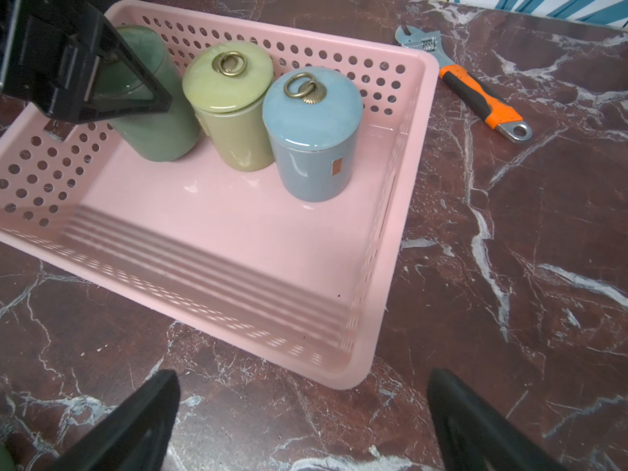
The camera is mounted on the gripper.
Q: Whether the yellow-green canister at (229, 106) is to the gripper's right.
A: No
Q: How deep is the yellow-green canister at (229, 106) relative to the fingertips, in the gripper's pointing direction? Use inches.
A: 6.8 inches
